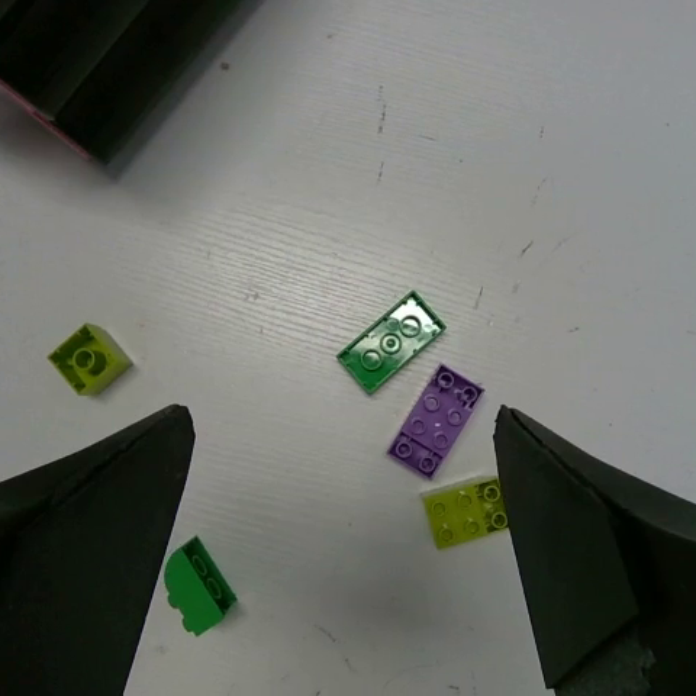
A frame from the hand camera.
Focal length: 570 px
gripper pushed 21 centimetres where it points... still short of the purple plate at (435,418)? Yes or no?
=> No.
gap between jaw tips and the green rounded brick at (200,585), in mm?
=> I'd put it at 224 millimetres.
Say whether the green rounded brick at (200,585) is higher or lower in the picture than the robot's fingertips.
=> The green rounded brick at (200,585) is lower in the picture.
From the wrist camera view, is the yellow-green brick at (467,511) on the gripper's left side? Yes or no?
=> No.
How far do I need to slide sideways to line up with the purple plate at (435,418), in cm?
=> 4.6 centimetres right, approximately.
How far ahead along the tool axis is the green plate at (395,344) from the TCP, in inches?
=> It's 5.9 inches.
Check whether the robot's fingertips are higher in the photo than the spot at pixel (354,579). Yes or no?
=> Yes.
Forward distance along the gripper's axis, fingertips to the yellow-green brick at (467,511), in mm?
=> That'd be 60 millimetres.
